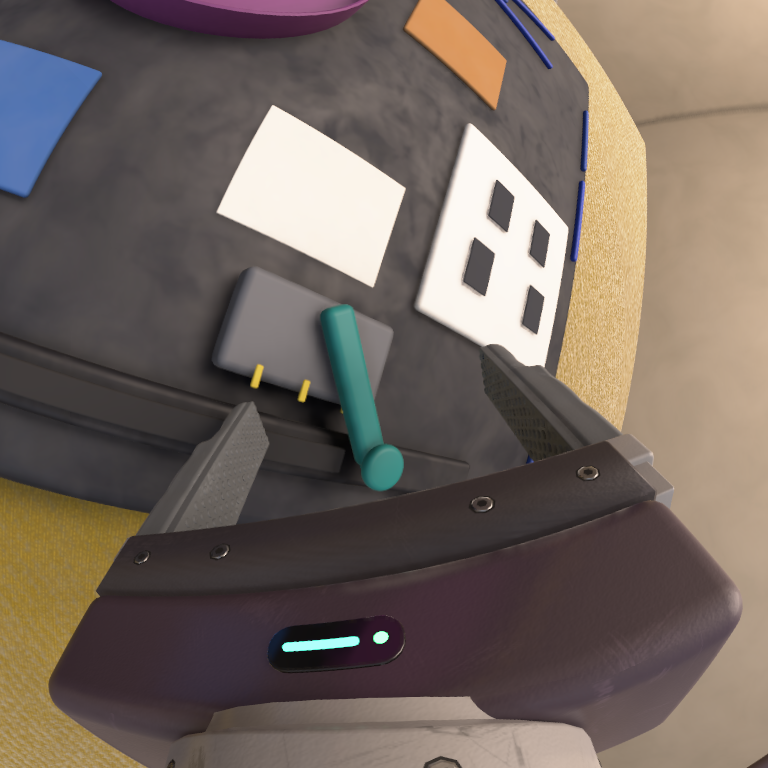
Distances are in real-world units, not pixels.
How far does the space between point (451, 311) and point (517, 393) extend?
16.7cm

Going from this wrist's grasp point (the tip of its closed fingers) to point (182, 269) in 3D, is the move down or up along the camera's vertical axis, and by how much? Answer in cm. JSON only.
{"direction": "up", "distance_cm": 6.5}

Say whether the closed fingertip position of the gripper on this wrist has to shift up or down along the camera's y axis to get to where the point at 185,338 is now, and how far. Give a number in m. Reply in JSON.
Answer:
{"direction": "up", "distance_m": 0.030}

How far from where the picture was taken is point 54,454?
0.492 feet

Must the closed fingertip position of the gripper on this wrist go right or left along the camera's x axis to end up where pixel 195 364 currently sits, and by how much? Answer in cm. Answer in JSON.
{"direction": "left", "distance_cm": 9.2}

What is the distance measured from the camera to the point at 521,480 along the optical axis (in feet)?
0.23

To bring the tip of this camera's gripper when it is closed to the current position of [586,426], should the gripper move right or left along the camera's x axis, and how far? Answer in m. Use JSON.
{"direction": "right", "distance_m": 0.061}

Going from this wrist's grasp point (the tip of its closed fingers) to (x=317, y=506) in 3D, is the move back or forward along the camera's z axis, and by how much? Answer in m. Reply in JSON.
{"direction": "forward", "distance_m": 0.062}

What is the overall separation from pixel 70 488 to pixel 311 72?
0.29 m

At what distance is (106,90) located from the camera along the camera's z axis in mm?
135

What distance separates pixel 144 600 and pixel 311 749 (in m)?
0.05

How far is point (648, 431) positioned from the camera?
5.115 ft

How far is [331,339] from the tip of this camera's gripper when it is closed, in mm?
42

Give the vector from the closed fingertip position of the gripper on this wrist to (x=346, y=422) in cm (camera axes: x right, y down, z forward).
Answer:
(-1.4, 1.5, 4.0)

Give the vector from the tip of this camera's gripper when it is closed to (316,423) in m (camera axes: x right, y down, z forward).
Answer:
(-0.034, 0.018, 0.056)

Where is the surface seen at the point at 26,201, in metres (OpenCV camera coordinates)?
(-0.174, -0.089, 0.125)

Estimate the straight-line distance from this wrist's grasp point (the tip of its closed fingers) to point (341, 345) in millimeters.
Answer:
38

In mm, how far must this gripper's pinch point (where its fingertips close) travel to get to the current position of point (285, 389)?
65

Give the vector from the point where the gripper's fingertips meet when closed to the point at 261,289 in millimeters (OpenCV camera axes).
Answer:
(-55, -54, 5)

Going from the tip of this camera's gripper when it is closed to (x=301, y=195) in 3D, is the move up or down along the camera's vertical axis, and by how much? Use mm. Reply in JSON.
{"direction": "up", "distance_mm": 117}
